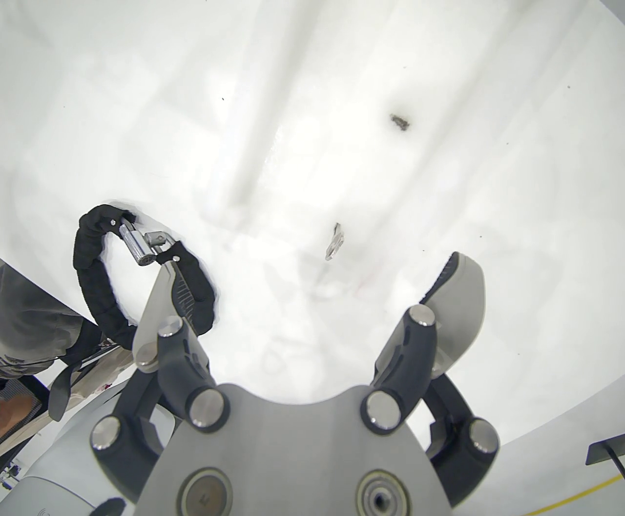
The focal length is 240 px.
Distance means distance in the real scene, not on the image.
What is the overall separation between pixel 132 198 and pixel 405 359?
0.990 ft

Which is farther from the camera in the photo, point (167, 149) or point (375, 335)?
point (375, 335)

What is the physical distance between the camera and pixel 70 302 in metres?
0.371

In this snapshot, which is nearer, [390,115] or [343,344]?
[390,115]

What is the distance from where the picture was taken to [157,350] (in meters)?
0.082

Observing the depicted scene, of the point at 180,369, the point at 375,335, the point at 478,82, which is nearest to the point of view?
the point at 180,369

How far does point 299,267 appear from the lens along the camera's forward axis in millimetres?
254

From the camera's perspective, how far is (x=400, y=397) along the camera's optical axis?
64mm

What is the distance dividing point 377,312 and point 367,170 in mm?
155

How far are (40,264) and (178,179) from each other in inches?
12.38

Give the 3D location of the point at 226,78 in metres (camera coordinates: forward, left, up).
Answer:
(0.188, 0.060, 0.141)

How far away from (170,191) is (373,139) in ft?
0.673

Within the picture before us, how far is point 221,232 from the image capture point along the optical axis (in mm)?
254

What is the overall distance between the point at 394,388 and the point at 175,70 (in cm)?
26.7

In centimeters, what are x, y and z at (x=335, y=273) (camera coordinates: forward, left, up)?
(24.8, -3.7, -2.5)

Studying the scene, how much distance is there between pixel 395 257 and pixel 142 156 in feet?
0.879

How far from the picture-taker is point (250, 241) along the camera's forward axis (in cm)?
25.1

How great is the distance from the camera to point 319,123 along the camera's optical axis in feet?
0.621

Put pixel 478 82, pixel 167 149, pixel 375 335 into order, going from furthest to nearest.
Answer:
1. pixel 375 335
2. pixel 167 149
3. pixel 478 82

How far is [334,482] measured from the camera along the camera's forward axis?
4.6 cm

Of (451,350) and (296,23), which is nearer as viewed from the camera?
(451,350)

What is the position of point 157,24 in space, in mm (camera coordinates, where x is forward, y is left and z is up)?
(179, 116, 186)

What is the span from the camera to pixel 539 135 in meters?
0.155
